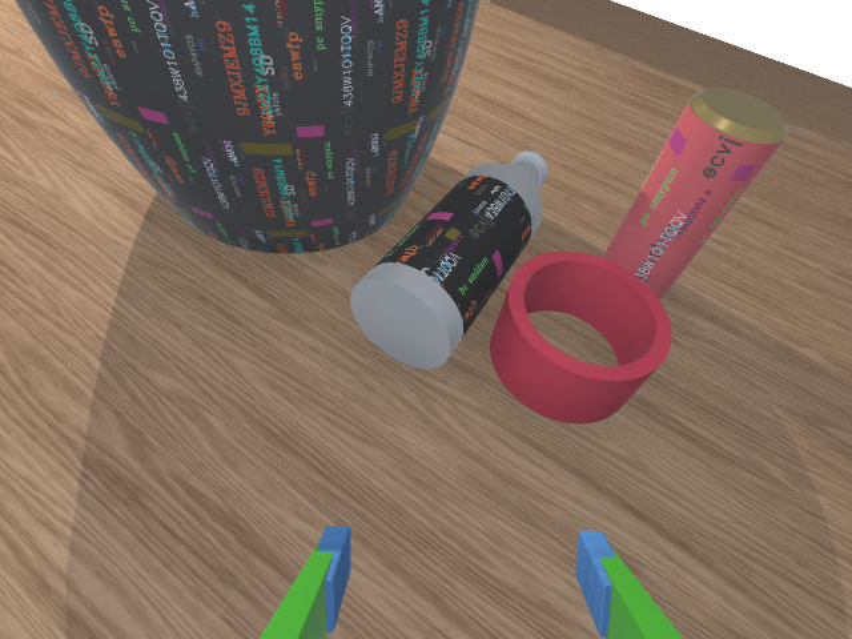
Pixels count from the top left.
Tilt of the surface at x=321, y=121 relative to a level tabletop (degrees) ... 82 deg
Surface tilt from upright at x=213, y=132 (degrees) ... 8 deg
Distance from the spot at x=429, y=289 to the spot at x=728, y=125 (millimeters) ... 175 mm
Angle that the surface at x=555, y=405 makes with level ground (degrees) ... 90 deg
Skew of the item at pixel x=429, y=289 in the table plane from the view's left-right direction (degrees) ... 59 deg
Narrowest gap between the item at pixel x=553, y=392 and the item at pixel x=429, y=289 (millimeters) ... 8 mm
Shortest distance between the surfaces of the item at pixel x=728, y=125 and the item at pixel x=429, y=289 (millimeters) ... 54 mm
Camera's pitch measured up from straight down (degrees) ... 39 deg
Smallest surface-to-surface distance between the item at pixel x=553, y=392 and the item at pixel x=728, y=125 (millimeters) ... 30 mm
